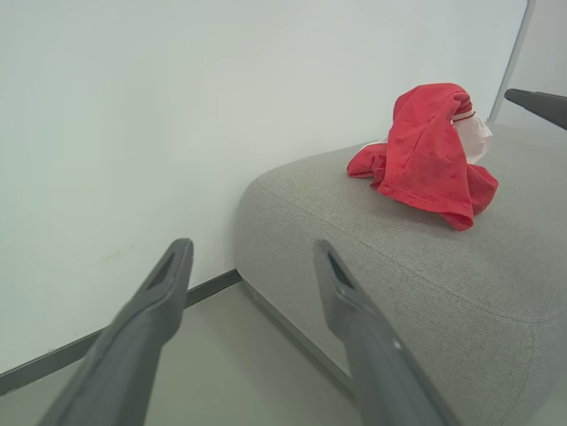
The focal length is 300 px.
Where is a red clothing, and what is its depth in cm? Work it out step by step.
Location: (419, 169)
Edge pixels: (392, 124), (497, 183)
Size in the image = sqrt((497 - 392)^2 + (183 - 124)^2) = 120 px
Actual size ≈ 17.0 cm
Depth = focal length * actual size / size in the image = 300 * 17.0 / 120 = 42.5 cm
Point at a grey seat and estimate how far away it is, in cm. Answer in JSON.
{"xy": [480, 290], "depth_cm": 35.2}
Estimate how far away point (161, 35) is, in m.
0.458
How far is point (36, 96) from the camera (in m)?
0.404
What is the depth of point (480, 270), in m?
0.369
